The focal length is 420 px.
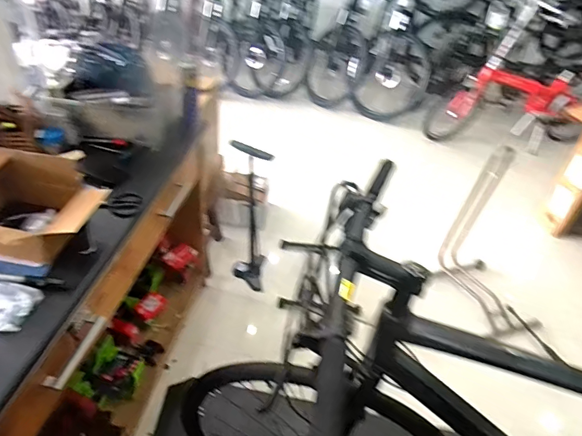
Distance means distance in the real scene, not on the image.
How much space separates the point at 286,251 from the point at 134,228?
1513 millimetres

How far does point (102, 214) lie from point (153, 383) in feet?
2.818

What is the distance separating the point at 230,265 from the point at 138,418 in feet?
3.089

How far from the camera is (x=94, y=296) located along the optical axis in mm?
917

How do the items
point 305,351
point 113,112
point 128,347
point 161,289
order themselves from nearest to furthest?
point 305,351
point 113,112
point 128,347
point 161,289

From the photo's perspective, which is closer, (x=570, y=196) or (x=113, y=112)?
(x=113, y=112)

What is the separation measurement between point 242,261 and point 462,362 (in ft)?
3.721

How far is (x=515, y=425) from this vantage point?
1705 millimetres

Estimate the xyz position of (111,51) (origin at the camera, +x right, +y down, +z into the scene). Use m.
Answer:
(-0.599, -0.553, 1.316)

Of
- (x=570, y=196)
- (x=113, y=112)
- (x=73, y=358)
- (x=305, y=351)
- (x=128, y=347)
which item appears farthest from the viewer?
(x=570, y=196)

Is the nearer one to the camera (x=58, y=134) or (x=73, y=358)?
(x=73, y=358)

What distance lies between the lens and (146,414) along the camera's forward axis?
5.068 feet

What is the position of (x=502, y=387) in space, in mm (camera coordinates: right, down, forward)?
(811, 661, 1726)

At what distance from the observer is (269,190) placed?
8.182 feet

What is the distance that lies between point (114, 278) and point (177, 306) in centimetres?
72.1

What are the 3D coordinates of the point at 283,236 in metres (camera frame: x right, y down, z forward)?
(-0.058, 0.112, 2.550)

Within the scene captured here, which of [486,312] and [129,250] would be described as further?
[486,312]

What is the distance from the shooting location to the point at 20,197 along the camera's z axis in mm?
1000

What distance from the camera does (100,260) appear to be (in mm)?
904

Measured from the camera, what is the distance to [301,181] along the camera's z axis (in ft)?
8.566

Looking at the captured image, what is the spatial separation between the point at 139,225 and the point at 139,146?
357mm

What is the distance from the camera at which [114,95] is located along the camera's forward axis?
1160 mm

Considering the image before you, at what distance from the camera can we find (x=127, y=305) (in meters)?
1.617
